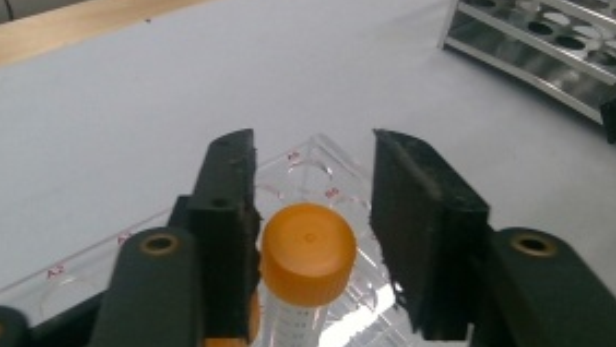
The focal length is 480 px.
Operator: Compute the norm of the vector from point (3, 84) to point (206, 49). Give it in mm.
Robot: 149
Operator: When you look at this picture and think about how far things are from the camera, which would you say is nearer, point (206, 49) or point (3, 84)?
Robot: point (3, 84)
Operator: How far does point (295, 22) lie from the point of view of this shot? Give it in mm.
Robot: 407
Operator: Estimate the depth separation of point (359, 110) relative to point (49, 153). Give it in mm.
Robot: 59
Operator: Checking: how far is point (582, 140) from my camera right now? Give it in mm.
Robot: 333
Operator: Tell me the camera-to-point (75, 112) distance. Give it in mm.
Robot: 301
